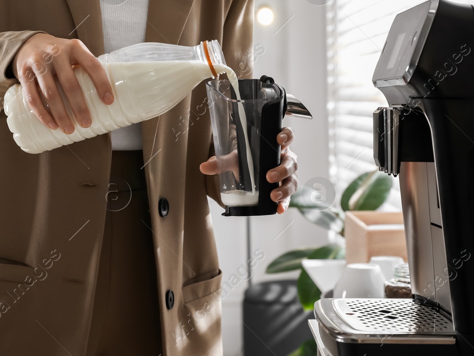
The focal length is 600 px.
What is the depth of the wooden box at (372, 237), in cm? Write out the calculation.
Endpoints: (345, 237), (405, 237)
Actual size ≈ 14.6 cm
Size in the image = 405 − 345 = 60 px
Distance from the camera = focal length × actual size / size in the image = 600 × 14.6 / 60 = 146.0 cm
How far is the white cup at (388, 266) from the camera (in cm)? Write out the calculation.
Endpoints: (369, 261), (404, 261)
Actual size ≈ 7.7 cm
Size in the image = 404 − 369 = 35 px
Distance from the camera = focal length × actual size / size in the image = 600 × 7.7 / 35 = 132.0 cm
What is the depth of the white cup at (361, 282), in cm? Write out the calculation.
Endpoints: (334, 288), (383, 288)
Actual size ≈ 9.8 cm
Size in the image = 383 − 334 = 49 px
Distance from the camera = focal length × actual size / size in the image = 600 × 9.8 / 49 = 120.0 cm
